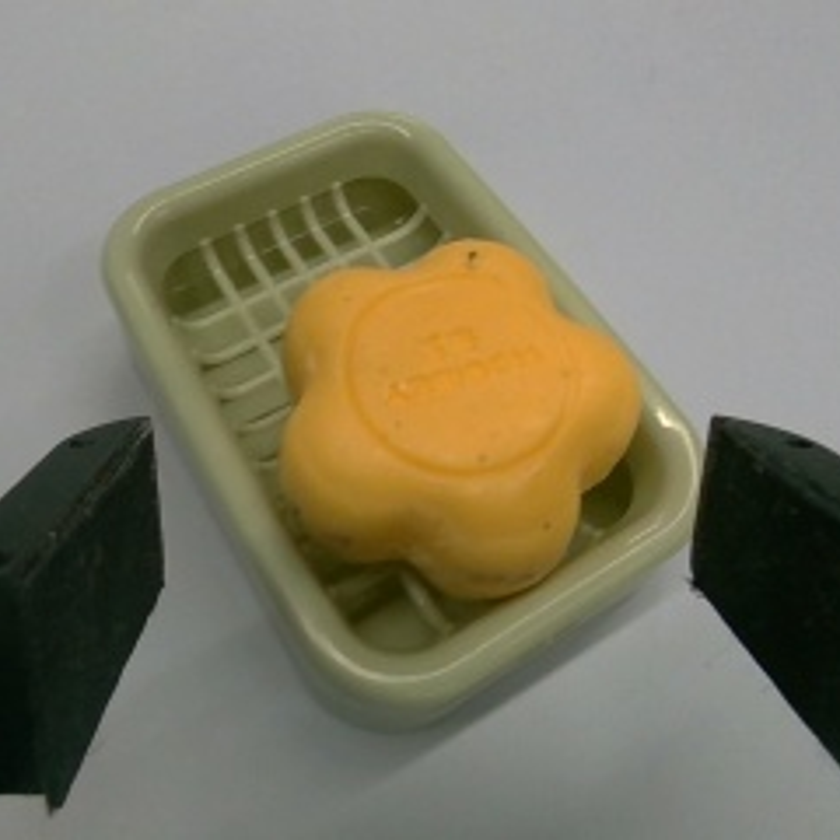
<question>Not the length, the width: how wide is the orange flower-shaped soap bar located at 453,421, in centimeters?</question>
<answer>6.2</answer>
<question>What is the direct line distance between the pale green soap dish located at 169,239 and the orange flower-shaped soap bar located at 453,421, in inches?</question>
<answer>3.2</answer>
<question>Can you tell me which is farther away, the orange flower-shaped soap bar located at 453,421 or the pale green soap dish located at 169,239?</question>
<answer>pale green soap dish</answer>
